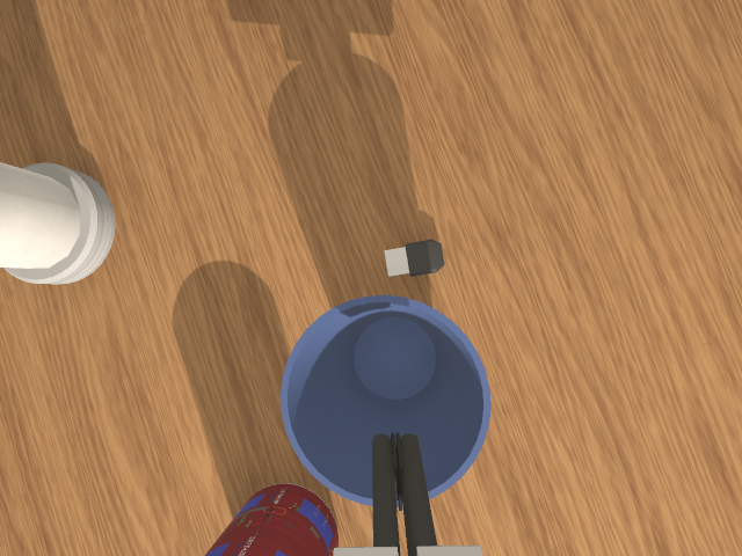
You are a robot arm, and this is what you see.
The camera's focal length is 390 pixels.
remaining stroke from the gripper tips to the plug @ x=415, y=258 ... 12.4 cm
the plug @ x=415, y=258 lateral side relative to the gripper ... Right
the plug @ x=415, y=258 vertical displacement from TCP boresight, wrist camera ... 4.8 cm up
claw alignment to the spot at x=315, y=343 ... 3.6 cm to the left; 2.7 cm up
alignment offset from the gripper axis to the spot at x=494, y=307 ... 7.7 cm to the right; 1.4 cm up
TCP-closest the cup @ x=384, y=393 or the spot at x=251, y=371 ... The cup @ x=384, y=393
